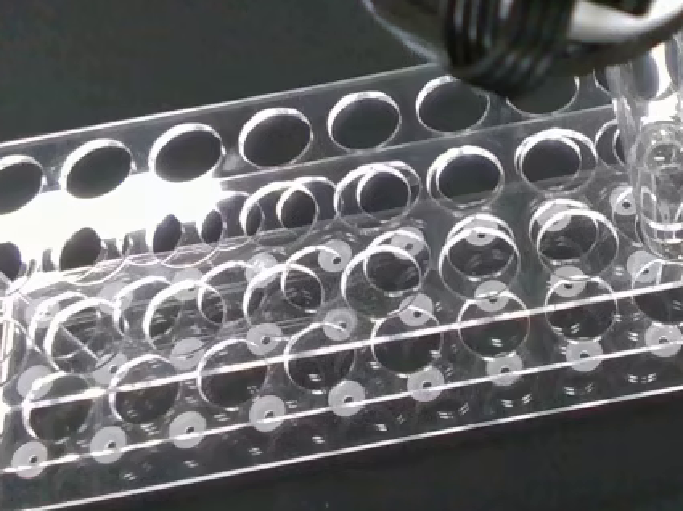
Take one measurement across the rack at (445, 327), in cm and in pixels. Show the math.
Physical size ≈ 10.5 cm
Opposite edges: (363, 79), (430, 434)
Size in the image = sqrt((430 - 363)^2 + (434 - 79)^2) = 361 px
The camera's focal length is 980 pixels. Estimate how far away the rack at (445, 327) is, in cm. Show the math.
Depth = focal length * physical size / size in the image = 980 * 10.5 / 361 = 28.5 cm
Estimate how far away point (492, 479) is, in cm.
28.1
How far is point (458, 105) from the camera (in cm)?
27.9
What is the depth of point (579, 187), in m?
0.277
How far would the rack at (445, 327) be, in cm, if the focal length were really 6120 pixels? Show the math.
Depth = focal length * physical size / size in the image = 6120 * 10.5 / 361 = 178.0 cm
